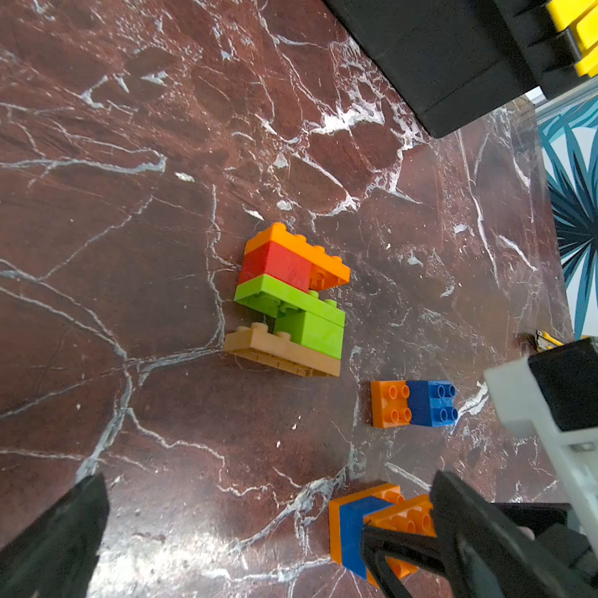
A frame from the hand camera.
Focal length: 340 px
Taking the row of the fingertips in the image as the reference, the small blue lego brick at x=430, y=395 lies above it.
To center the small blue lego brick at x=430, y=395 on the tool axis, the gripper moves 12 cm right and 9 cm down.
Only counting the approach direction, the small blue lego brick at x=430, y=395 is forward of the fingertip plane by 13 cm.
